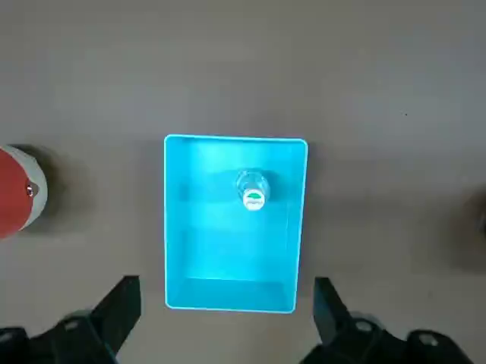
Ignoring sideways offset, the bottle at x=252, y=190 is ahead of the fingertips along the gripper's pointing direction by 11.0 inches.
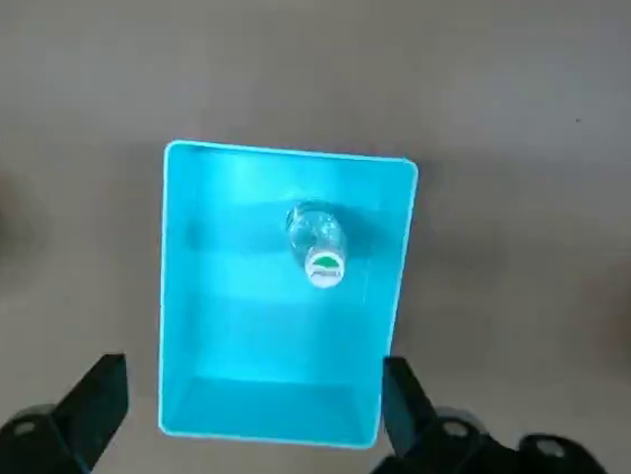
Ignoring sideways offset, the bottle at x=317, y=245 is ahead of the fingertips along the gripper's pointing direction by 8.3 inches.
